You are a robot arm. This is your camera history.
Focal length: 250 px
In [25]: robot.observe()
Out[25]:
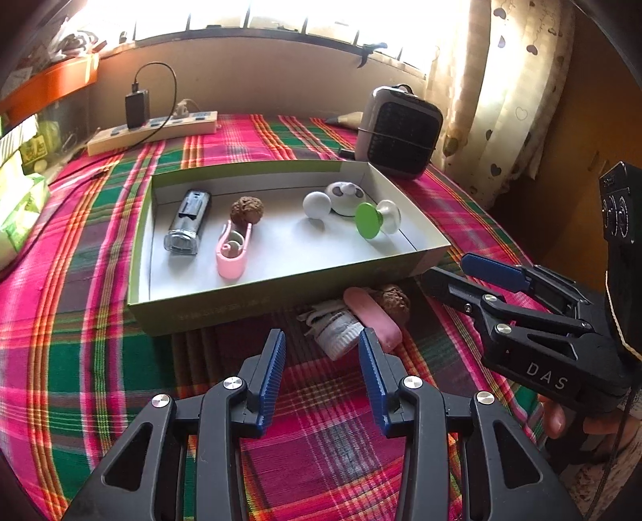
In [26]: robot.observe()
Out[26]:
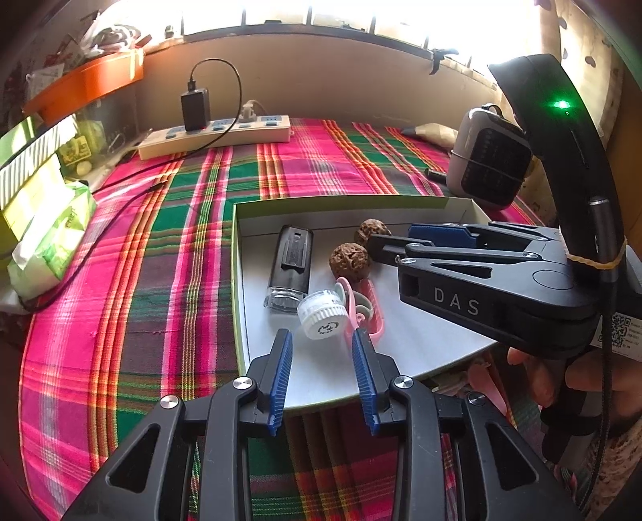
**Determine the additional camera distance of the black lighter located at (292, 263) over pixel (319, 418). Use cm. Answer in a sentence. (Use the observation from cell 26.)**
Relative to pixel (319, 418), the black lighter located at (292, 263) is further back by 3.6cm.

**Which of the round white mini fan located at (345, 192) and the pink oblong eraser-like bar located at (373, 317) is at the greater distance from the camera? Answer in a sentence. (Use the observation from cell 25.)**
Depth comparison of the round white mini fan located at (345, 192) and the pink oblong eraser-like bar located at (373, 317): the farther is the round white mini fan.

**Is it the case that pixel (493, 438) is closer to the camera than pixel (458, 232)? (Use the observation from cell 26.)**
yes

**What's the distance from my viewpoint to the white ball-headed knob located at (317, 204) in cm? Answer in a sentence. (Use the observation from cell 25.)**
The white ball-headed knob located at (317, 204) appears at a camera distance of 21.7cm.

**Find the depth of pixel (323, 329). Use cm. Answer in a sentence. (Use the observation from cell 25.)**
Pixel (323, 329) appears at a camera distance of 13.9cm.

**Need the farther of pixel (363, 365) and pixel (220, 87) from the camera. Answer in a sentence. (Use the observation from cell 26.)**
Depth comparison of pixel (363, 365) and pixel (220, 87): the farther is pixel (220, 87).

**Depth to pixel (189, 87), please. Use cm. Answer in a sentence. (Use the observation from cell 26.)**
The distance from the camera to pixel (189, 87) is 26.3cm.

